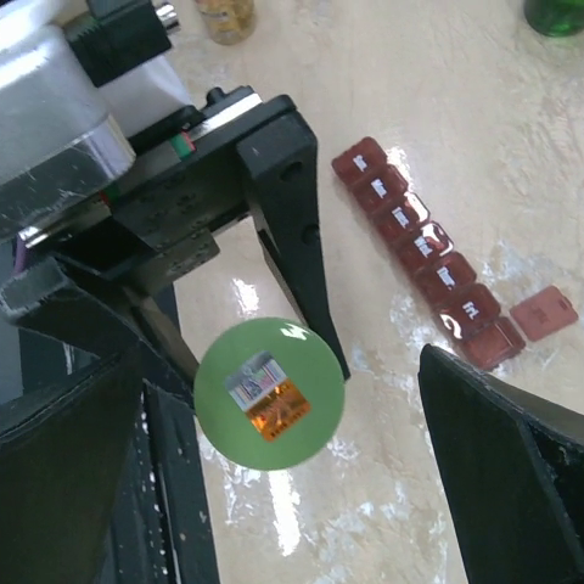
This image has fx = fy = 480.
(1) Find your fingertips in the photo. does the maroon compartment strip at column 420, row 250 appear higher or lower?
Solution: higher
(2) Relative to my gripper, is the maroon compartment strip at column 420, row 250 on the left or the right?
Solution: right
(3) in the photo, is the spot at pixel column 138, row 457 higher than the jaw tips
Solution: no
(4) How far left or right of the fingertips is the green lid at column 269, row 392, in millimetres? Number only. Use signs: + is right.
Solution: -3
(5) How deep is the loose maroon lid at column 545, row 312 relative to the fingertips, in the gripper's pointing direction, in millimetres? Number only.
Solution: 114
